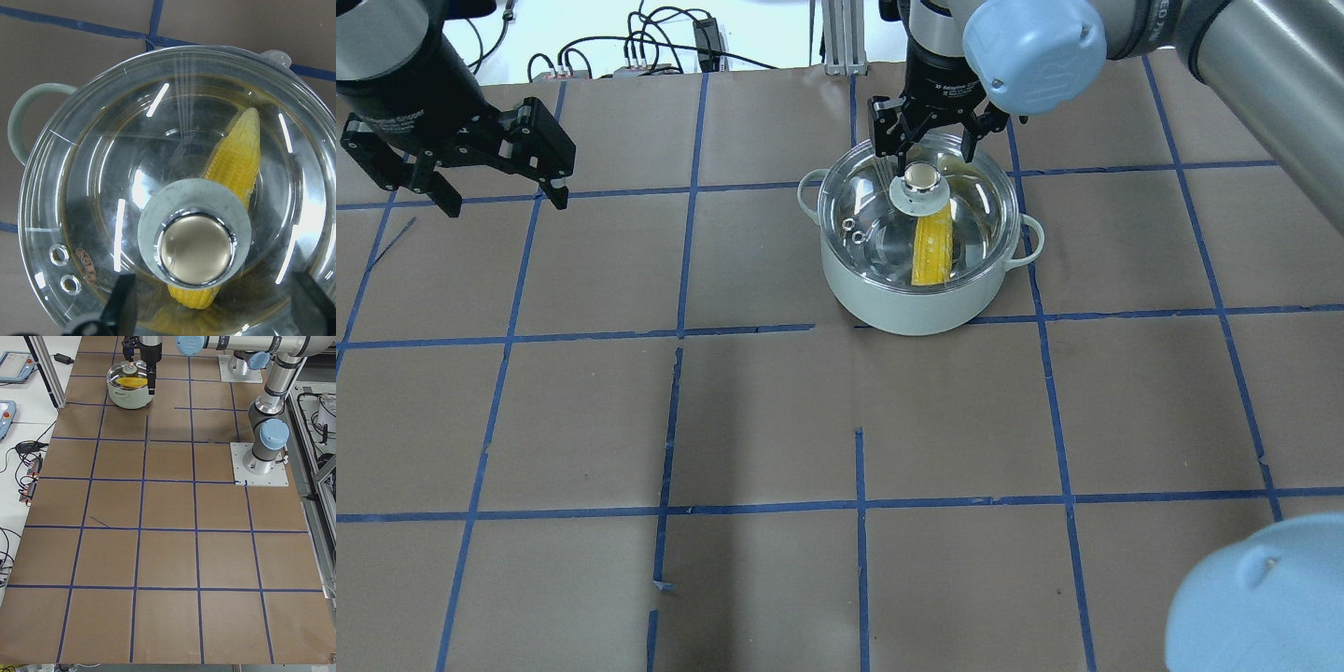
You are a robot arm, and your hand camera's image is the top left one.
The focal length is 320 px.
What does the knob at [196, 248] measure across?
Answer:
Just about 3.9cm.
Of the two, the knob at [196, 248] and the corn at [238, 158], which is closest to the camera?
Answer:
It looks like the knob is nearer.
